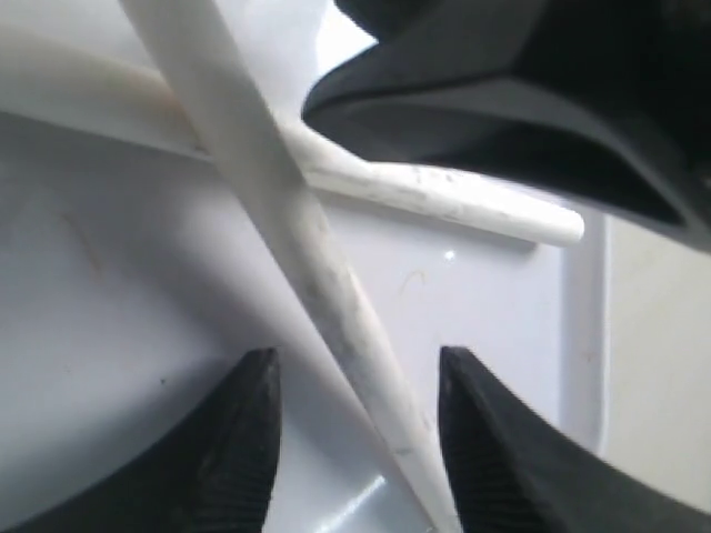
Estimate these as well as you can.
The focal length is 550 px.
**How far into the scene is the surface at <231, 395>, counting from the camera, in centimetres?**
Roughly 9.3 centimetres.

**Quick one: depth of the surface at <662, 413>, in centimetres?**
That's 28.7 centimetres.

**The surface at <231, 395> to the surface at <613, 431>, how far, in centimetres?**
Around 22.2 centimetres, point to point.

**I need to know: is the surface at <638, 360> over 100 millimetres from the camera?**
Yes

